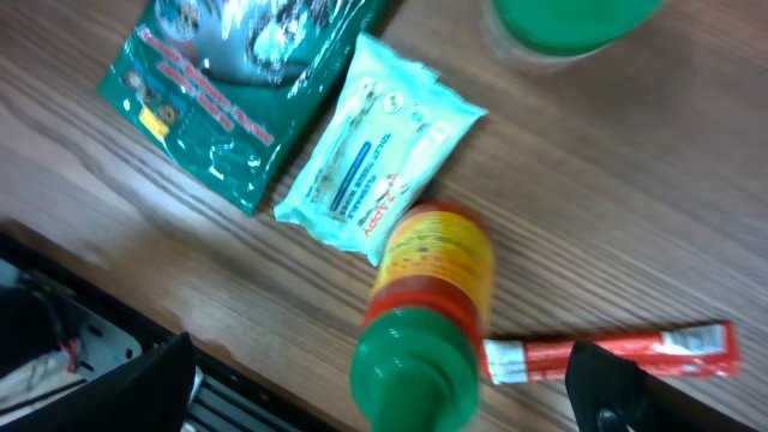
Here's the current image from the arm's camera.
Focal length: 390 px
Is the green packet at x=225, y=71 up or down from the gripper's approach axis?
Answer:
up
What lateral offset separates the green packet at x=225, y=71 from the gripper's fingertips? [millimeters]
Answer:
left by 102 mm
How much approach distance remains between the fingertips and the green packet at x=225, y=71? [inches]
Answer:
7.6 in
